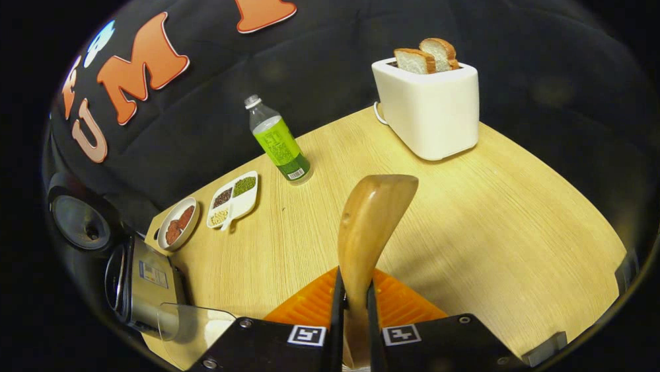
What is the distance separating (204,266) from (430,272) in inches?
16.58

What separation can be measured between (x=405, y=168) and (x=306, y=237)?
209 millimetres

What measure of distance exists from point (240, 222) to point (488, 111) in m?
0.840

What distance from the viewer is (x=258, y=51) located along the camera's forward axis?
0.434 metres

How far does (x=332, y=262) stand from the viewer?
10.60 inches

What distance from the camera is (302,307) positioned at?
9.2 cm

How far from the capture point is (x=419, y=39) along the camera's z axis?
17.66 inches

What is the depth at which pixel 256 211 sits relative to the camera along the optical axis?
42.4cm

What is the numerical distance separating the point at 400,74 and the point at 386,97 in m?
0.103

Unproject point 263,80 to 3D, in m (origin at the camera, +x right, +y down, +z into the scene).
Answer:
(-0.194, -0.325, 0.498)

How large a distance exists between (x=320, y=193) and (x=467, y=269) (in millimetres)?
278

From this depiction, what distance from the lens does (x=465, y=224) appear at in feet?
0.734

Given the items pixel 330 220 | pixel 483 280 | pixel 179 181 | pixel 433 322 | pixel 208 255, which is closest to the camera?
pixel 433 322

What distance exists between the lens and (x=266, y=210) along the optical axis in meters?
0.412

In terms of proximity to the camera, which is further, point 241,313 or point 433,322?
point 241,313

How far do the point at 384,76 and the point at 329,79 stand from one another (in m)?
0.274

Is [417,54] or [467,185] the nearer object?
[417,54]

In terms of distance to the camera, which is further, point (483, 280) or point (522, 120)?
point (522, 120)

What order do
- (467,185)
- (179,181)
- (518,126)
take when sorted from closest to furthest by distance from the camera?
(467,185), (518,126), (179,181)

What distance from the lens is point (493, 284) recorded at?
15.1 centimetres

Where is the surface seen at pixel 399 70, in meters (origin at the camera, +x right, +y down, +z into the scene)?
(0.101, -0.197, 0.262)

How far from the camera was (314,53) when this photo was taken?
1.530 ft

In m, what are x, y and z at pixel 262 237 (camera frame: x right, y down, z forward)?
(-0.123, 0.106, 0.359)
